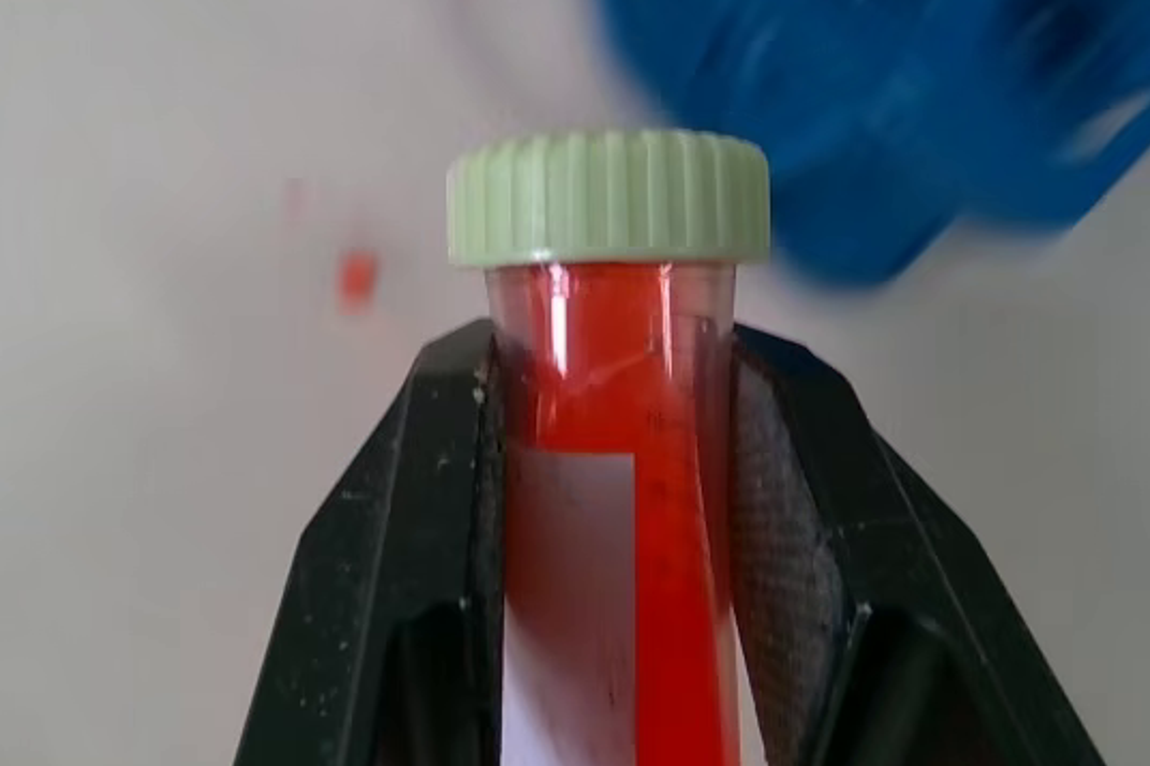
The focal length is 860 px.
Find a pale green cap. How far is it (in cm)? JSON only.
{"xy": [601, 196], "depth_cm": 8.0}
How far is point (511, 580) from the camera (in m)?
0.084
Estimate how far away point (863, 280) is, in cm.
13.8
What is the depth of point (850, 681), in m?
0.061
